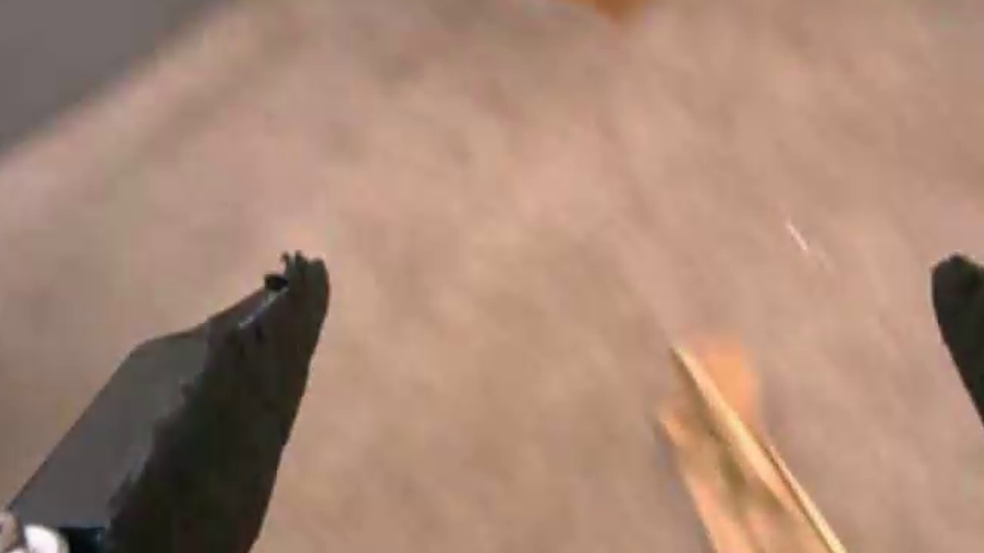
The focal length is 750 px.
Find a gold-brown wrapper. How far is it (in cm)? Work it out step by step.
Location: (770, 532)
Opposite edges: (709, 545), (810, 495)
Size in the image = √((810 - 709)² + (545 - 495)²) = 113 px
Physical size ≈ 6.7 cm
Depth = focal length · physical size / size in the image = 750 · 6.7 / 113 = 44.5 cm
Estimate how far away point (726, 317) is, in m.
0.59
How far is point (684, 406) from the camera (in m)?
0.51
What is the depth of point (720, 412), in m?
0.45
